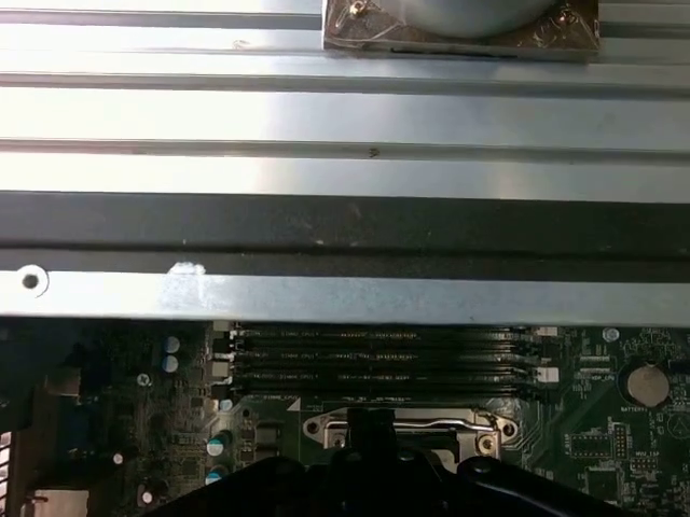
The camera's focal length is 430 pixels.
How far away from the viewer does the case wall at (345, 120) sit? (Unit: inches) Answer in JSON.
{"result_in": 9.8}
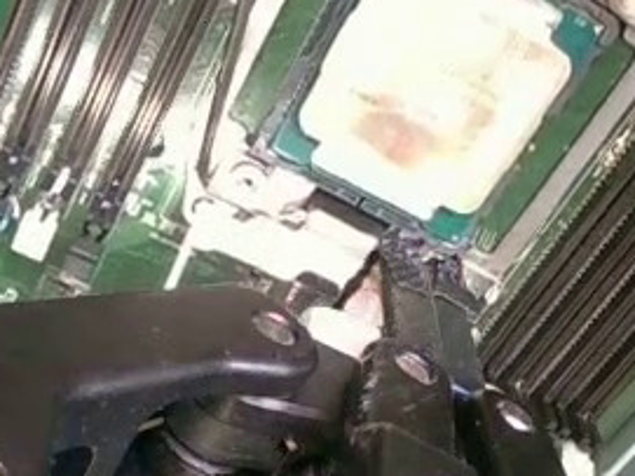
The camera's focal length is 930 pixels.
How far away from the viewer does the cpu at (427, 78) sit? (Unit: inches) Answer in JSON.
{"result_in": 7.2}
